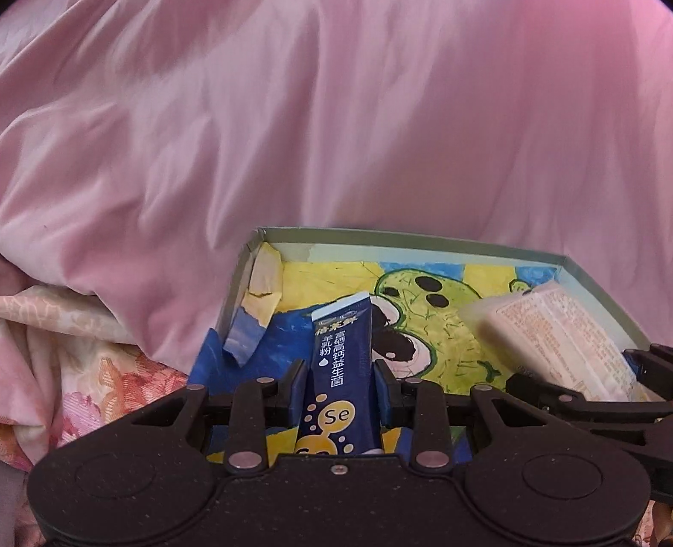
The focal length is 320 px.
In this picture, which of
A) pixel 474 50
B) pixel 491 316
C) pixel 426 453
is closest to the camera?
pixel 426 453

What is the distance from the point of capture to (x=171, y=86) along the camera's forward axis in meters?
0.254

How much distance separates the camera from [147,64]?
0.239m

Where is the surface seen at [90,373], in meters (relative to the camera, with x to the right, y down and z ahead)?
(-0.166, 0.064, 0.160)

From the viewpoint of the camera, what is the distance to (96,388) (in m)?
0.151

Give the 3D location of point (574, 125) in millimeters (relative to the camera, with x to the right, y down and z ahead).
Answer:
(281, -182, 270)

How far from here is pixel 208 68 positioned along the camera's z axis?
0.253 metres

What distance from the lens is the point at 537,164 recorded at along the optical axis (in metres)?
0.291

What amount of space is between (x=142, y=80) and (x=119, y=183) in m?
0.134

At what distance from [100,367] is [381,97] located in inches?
11.27

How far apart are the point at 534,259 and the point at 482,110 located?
17.2cm

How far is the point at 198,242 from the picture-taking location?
25.4 cm

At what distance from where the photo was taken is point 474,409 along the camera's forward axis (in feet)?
0.262

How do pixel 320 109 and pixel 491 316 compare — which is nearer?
pixel 491 316

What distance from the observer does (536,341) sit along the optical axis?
0.146 meters

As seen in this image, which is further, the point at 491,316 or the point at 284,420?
the point at 491,316

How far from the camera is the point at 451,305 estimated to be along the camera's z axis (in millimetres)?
249

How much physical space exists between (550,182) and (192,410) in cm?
39.4

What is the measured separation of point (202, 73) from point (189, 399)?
309mm

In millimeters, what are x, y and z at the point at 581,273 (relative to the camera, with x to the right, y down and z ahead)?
(271, -4, 277)

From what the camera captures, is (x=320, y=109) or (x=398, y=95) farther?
(x=320, y=109)

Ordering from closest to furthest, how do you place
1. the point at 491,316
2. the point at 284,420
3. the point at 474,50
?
the point at 284,420 < the point at 491,316 < the point at 474,50

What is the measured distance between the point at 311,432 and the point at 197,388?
0.157ft
